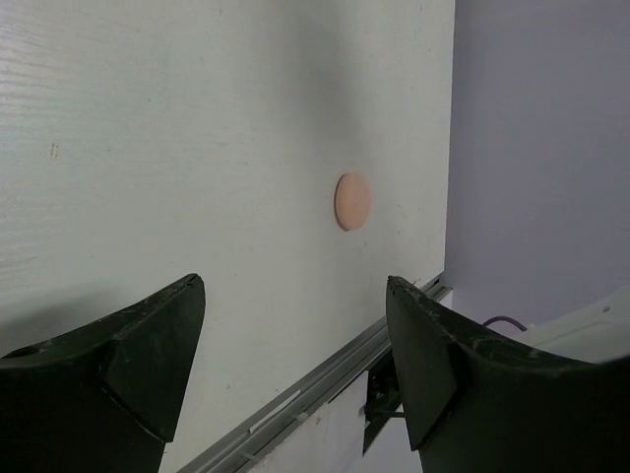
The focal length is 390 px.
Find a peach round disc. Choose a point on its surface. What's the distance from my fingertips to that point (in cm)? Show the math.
Where the fingertips would meet: pixel (293, 283), depth ~ 14.9 cm
Peach round disc: pixel (352, 201), depth ~ 39.4 cm
Forward = object depth - fingertip depth = 39.4 - 14.9 = 24.5 cm
Right of the fingertips ~ 5.1 cm
Down from the fingertips ~ -5.6 cm
Total distance = sqrt(forward**2 + right**2 + down**2) = sqrt(24.5**2 + 5.1**2 + (-5.6)**2) = 25.6 cm
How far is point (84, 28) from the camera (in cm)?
17.8
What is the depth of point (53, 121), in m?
0.171
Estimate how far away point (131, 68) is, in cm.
19.9
